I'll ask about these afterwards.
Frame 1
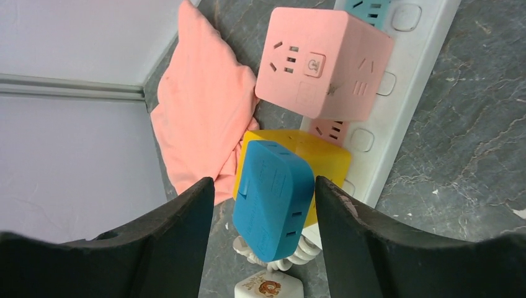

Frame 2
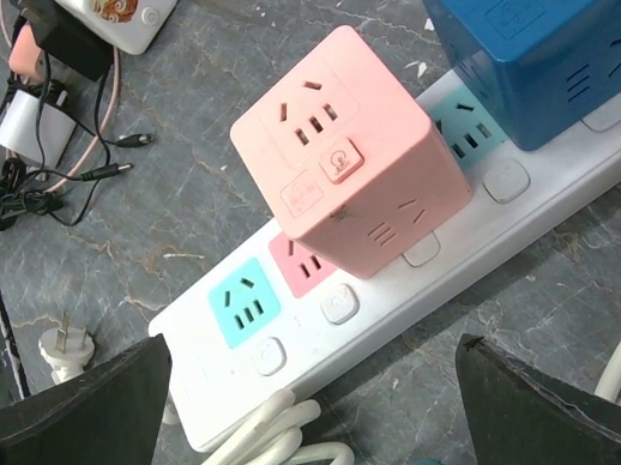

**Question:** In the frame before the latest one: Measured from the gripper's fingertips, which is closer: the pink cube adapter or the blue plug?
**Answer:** The blue plug

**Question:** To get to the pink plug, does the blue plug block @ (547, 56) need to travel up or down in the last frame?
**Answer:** Down

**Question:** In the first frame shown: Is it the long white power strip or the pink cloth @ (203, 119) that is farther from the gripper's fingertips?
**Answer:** The pink cloth

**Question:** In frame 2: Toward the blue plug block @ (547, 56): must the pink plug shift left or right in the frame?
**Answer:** Right

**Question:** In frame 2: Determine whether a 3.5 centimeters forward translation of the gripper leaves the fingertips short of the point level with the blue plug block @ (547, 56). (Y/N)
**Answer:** Y

